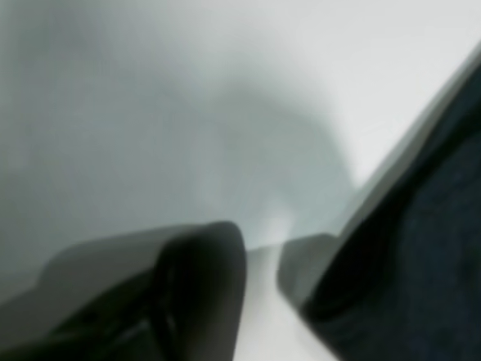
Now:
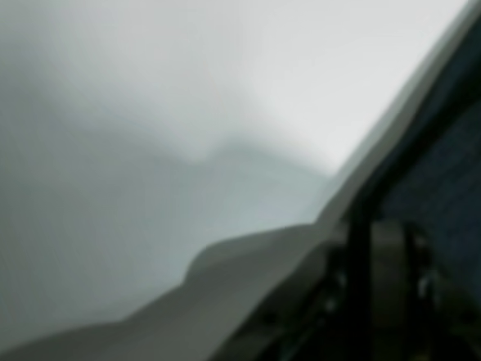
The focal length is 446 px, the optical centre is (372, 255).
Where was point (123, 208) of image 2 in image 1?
[190, 203]
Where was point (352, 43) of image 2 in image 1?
[378, 84]
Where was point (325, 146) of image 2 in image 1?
[352, 166]
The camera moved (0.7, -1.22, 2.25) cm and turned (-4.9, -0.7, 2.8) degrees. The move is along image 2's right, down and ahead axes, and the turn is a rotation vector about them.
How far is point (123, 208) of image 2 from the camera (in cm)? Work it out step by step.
Same point in image 1: (190, 203)
Lens distortion: small
With the camera's turn undone = (190, 203) rotated by (4.9, 0.7, -2.8) degrees = (191, 173)
Shift in x = 191 − 123 = 68 px
Pixels from centre = 191 − 372 = -181 px
Depth = (focal length × move right − pixels from centre × move ahead) ÷ shift = (446 × 0.7 − (-181) × 2.25) ÷ 68 = (312.2 − (-407.25)) ÷ 68 = 719.45 ÷ 68 = 10.6 cm
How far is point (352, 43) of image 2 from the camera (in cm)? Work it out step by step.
Same point in image 1: (378, 84)
Lens distortion: small
With the camera's turn undone = (378, 84) rotated by (4.9, 0.7, -2.8) degrees = (374, 38)
Shift in x = 374 − 352 = 22 px
Pixels from centre = 374 − 372 = 2 px
Depth = (focal length × move right − pixels from centre × move ahead) ÷ shift = (446 × 0.7 − 2 × 2.25) ÷ 22 = (312.2 − 4.5) ÷ 22 = 307.7 ÷ 22 = 14.0 cm
